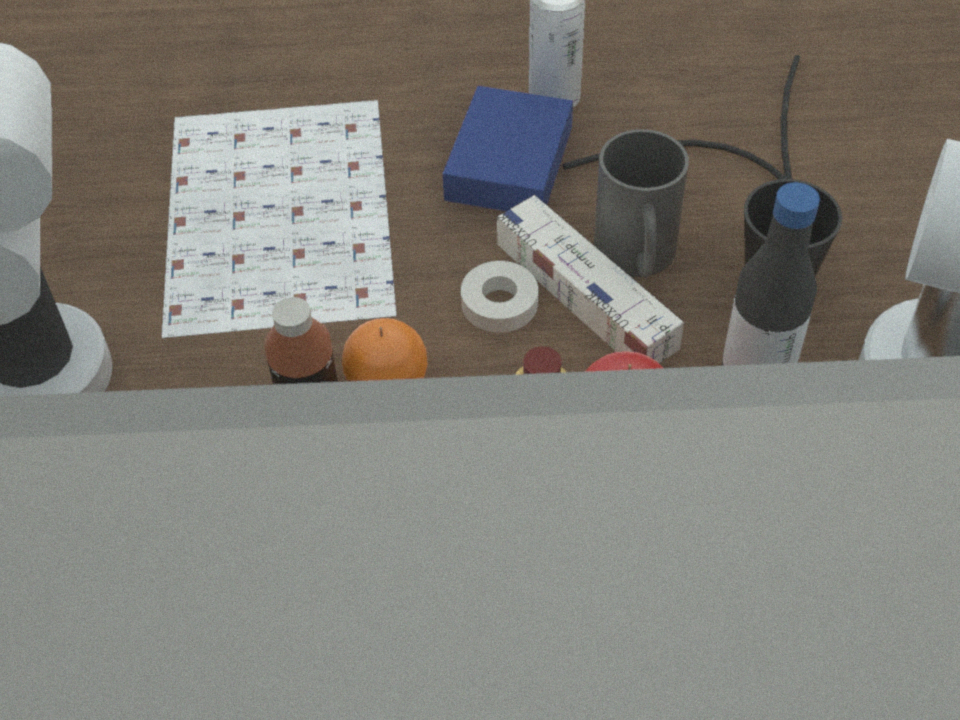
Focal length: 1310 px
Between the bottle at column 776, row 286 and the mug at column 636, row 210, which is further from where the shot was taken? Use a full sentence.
In terms of distance to the camera, between the mug at column 636, row 210 and the bottle at column 776, row 286 the larger belongs to the mug.
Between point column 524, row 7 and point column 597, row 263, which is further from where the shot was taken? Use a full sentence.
In terms of distance to the camera, between point column 597, row 263 and point column 524, row 7 the larger belongs to point column 524, row 7.
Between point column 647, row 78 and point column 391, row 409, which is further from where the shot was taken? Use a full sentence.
In terms of distance to the camera, between point column 391, row 409 and point column 647, row 78 the larger belongs to point column 647, row 78.
